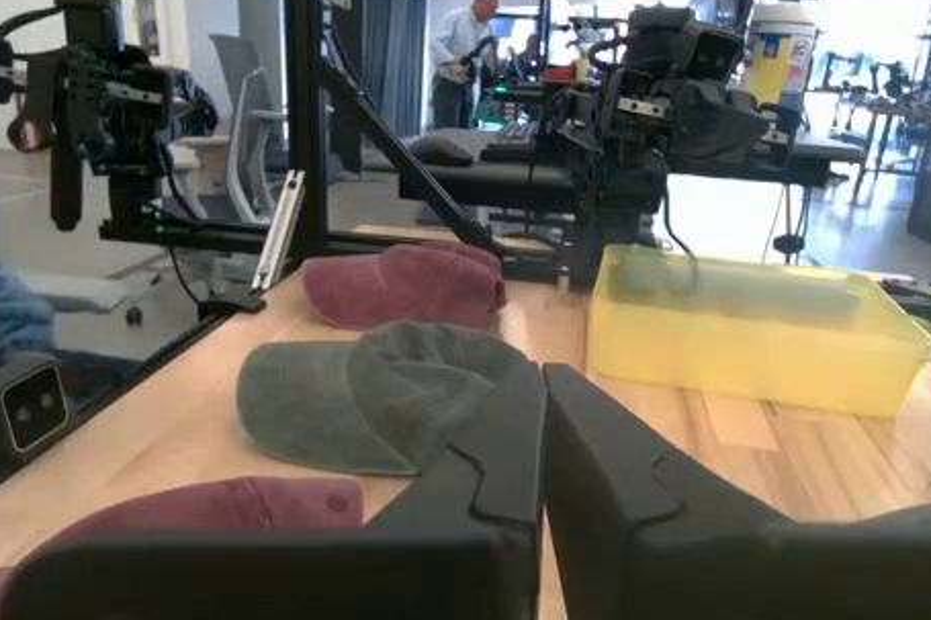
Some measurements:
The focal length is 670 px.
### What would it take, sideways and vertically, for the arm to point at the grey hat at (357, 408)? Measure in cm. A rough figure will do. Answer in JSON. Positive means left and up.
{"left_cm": 9, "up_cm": -17}

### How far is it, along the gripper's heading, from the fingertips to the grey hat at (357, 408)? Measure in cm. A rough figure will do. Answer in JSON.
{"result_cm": 27}

